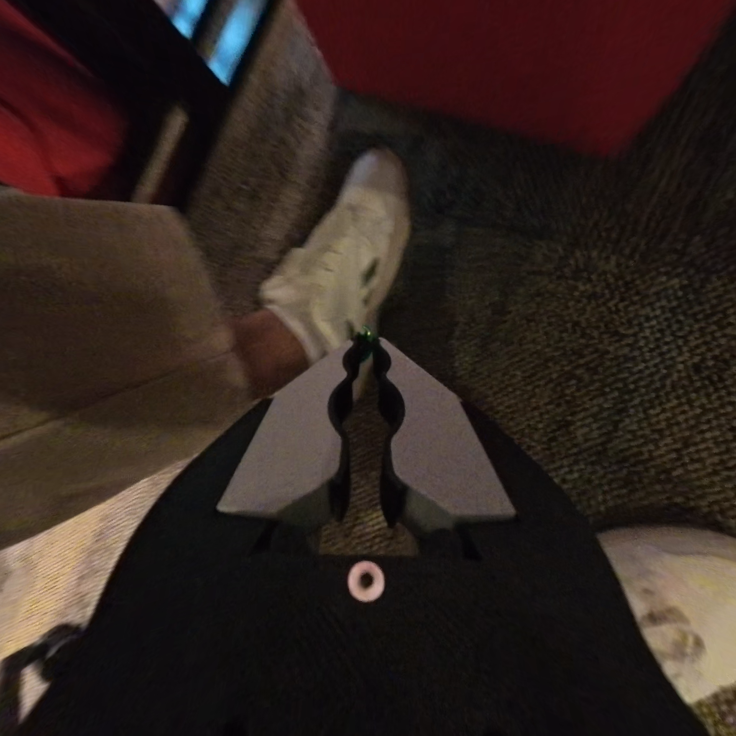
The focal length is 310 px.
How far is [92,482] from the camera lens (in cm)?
18.2

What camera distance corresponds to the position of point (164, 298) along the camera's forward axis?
0.194 metres

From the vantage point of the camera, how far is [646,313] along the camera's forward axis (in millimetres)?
280

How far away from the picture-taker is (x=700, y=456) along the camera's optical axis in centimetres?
25.1

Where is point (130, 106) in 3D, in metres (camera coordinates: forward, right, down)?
(0.651, -0.501, -0.551)

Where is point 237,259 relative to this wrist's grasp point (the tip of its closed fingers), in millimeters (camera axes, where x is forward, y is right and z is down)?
(365, -220, -168)

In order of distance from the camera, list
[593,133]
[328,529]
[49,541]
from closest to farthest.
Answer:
[593,133], [328,529], [49,541]

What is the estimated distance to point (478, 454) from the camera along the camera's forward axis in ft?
0.252

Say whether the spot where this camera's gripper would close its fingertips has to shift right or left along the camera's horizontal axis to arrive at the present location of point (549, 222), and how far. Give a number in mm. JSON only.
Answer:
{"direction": "right", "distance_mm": 190}

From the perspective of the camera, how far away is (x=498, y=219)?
13.65 inches

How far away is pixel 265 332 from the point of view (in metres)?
0.259

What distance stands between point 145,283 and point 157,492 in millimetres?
450

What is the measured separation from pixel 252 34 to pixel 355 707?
2.843ft

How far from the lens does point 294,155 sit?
0.503m

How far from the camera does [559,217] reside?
1.054 ft

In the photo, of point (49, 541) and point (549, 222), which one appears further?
point (49, 541)

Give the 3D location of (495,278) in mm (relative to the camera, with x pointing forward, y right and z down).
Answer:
(338, 140, -98)

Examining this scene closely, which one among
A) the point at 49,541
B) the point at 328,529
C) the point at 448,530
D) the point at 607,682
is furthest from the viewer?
the point at 49,541

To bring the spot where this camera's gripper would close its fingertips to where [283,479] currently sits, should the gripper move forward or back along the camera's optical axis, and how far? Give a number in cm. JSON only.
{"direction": "back", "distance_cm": 8.2}

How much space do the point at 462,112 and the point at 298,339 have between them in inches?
12.87

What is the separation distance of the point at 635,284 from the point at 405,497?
339 millimetres

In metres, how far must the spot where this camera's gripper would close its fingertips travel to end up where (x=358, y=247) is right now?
0.158

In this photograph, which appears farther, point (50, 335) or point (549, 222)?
point (549, 222)

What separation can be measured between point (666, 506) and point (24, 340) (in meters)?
0.444

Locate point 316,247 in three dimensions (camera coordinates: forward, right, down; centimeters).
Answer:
(28.5, -4.7, -11.1)

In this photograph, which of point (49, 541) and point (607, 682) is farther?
point (49, 541)

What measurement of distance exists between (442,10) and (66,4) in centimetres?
68.8
